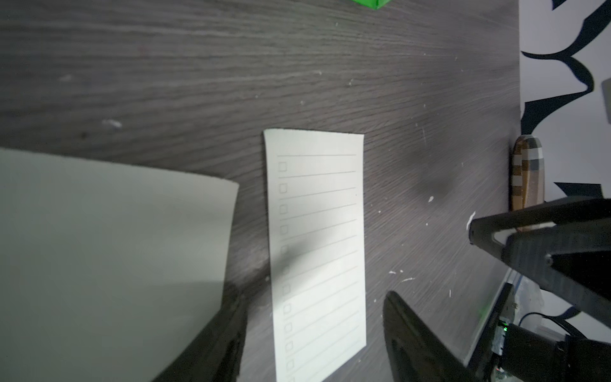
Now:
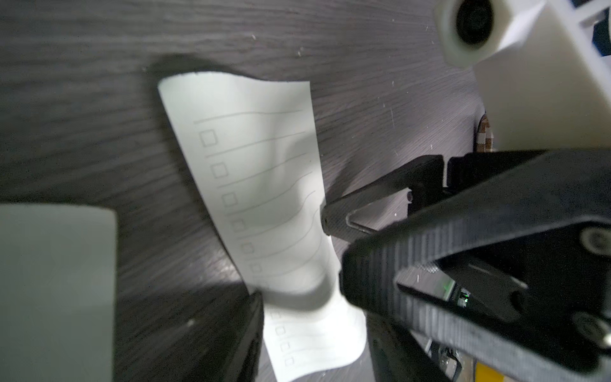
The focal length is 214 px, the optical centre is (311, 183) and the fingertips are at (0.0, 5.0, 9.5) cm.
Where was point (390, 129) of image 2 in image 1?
[422, 145]
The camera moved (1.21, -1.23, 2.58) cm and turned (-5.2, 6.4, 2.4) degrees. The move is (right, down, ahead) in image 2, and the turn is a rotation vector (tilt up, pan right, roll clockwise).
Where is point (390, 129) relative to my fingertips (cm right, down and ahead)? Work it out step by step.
Same point in image 1: (422, 145)
Lens distortion: small
Without the rotation = (422, 145) rotated by (5.2, -6.4, -2.4) degrees = (393, 123)
Shift in y = 123 - 129 = -6 px, too small to triangulate
Depth by eye ≈ 16.1 cm
Right of the camera ≈ 5.9 cm
Down from the camera ≈ -3.8 cm
From the fingertips = (right, down, depth) - fingertips = (5.9, -3.8, 16.1) - (0.0, 5.0, 9.5) = (5.9, -8.8, 6.6) cm
Would closing now pinch that exact spot? no
